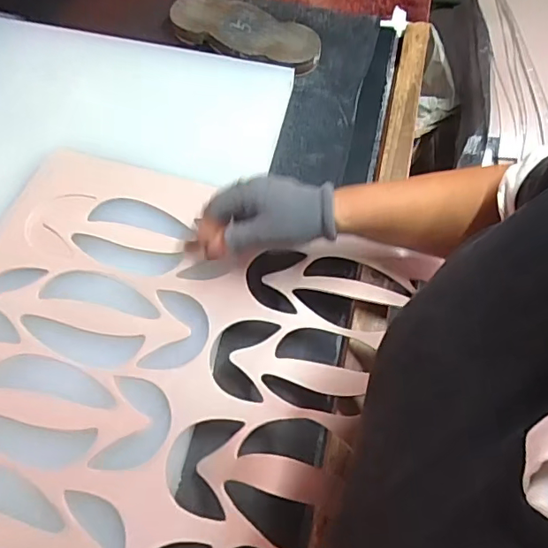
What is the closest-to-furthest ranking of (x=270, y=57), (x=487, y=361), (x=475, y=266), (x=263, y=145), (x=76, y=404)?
(x=487, y=361) → (x=475, y=266) → (x=76, y=404) → (x=270, y=57) → (x=263, y=145)

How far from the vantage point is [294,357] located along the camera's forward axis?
46.9 centimetres

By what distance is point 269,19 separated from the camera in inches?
26.32

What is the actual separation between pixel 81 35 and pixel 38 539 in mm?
567

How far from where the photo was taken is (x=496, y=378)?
21.8 cm

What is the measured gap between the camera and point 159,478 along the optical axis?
40.6 cm

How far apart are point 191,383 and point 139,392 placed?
4.2 cm

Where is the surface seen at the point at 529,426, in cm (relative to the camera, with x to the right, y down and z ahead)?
(9.6, 5.7, 19.1)

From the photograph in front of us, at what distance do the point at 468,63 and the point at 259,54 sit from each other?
856mm

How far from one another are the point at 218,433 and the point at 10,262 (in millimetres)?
250

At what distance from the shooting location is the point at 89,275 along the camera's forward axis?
1.599ft

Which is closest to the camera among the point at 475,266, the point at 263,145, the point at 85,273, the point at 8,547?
the point at 475,266

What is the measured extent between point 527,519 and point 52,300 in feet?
1.38

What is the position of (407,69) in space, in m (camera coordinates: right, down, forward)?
(0.173, -0.266, 0.643)

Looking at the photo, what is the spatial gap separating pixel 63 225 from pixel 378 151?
0.36m

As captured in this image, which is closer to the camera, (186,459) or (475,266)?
(475,266)

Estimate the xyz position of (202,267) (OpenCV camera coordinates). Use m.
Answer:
(-0.065, -0.007, 0.480)

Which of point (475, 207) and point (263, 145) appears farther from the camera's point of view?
point (263, 145)

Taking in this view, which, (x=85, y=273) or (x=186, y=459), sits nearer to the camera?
(x=186, y=459)

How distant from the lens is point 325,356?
468 millimetres

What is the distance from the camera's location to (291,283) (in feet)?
1.59

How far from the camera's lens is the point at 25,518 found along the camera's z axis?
39.3 cm

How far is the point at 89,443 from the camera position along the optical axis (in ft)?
1.36
